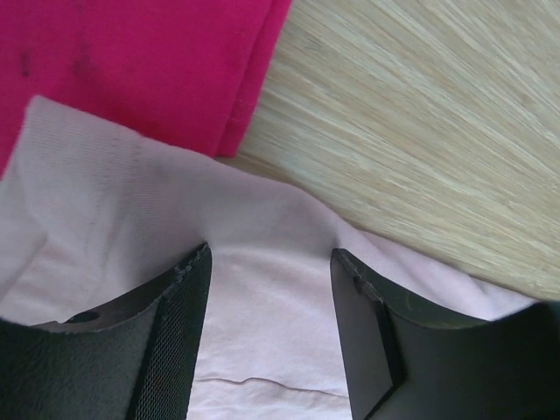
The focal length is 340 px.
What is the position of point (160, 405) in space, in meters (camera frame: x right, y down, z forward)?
(-0.029, 0.047, 0.082)

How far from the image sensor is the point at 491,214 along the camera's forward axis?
21.3cm

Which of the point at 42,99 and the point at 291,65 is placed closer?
the point at 42,99

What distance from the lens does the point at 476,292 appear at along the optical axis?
233 mm

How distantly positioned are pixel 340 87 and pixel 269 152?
0.135 ft

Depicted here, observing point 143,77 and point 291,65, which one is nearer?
point 143,77

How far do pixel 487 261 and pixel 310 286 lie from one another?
0.135 metres

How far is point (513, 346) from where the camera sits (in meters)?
0.043

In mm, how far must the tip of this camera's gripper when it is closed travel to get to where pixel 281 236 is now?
10

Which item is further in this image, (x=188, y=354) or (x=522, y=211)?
(x=522, y=211)

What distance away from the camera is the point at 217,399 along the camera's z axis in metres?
0.190

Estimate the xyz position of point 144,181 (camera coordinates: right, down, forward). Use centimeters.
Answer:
(-4.5, -1.0, 11.3)

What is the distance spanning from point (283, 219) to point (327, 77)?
0.205 ft

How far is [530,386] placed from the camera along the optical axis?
0.040 meters

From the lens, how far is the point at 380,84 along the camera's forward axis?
0.498 feet

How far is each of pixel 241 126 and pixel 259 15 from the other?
3.6 centimetres

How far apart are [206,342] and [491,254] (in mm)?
191

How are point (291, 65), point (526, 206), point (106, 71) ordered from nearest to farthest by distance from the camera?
point (106, 71) < point (291, 65) < point (526, 206)

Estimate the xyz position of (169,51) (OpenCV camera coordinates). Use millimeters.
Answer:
(-34, -49, 104)

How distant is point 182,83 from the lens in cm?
10.9

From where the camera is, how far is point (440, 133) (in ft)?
0.572

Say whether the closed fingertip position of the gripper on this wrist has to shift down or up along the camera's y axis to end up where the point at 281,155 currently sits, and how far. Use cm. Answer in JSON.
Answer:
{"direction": "up", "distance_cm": 4.3}

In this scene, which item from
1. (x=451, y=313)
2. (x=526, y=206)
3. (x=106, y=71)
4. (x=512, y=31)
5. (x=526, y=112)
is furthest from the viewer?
(x=526, y=206)

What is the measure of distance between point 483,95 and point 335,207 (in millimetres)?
96

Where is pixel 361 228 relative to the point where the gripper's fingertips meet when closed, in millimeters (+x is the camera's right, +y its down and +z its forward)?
(46, -9, 31)

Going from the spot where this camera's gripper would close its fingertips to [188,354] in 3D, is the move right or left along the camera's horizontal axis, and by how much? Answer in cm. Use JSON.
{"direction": "left", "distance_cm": 2.6}

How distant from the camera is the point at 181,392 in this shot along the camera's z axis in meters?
0.101
